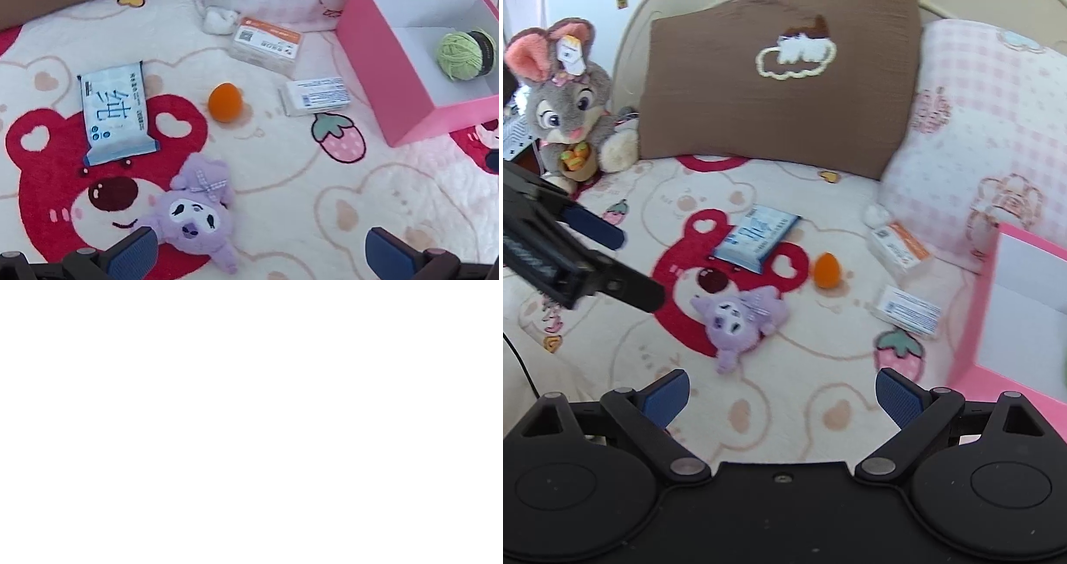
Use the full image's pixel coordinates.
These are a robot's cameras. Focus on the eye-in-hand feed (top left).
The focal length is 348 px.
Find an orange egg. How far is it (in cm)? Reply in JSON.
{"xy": [226, 102], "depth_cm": 38.2}
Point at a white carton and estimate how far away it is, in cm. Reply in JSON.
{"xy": [316, 95], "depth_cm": 42.2}
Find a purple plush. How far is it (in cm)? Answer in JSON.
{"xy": [194, 214], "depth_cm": 31.9}
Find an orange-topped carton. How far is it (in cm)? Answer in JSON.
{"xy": [267, 43], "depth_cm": 42.4}
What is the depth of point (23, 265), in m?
0.077
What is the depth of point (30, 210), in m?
0.311
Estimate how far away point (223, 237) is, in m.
0.324
